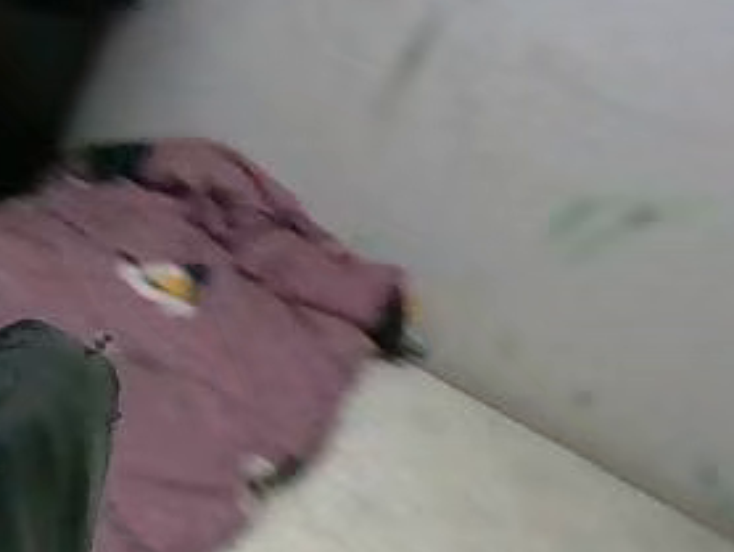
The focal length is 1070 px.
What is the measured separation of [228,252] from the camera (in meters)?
1.274

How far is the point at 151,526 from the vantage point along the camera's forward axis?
77.2 cm

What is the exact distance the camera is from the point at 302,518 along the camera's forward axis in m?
0.908

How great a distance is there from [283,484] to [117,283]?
0.281 metres

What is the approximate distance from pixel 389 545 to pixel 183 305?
1.115 ft

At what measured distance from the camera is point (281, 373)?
107.1 cm

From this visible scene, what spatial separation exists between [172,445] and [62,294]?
22.5 centimetres

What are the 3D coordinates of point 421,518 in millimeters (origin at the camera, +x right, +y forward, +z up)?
(51, 997, -229)

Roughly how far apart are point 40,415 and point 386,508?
926mm

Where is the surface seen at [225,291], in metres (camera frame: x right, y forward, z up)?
(-0.153, 1.173, -0.019)

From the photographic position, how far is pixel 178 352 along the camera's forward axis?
101.4cm

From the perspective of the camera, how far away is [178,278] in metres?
1.141

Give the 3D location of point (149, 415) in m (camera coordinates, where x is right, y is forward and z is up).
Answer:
(-0.182, 0.897, -0.118)

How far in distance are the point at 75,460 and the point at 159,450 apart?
79.0 centimetres

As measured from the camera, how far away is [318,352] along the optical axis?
3.806ft

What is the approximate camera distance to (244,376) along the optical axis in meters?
1.030

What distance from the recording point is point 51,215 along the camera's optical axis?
3.848ft
